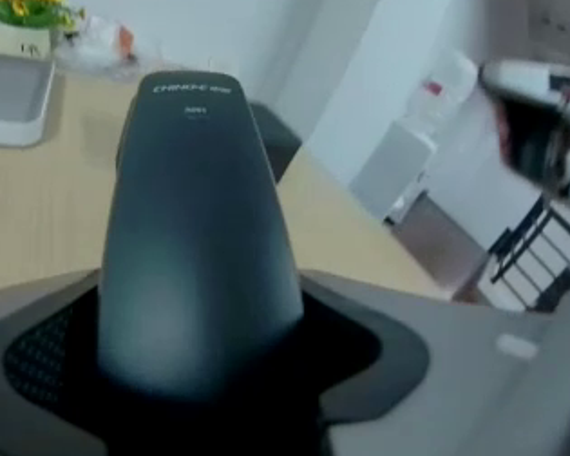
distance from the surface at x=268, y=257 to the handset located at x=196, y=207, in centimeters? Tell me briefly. Just about 3.1 centimetres.
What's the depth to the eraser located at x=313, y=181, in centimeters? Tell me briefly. I can't answer that: there isn't an eraser in the photo.
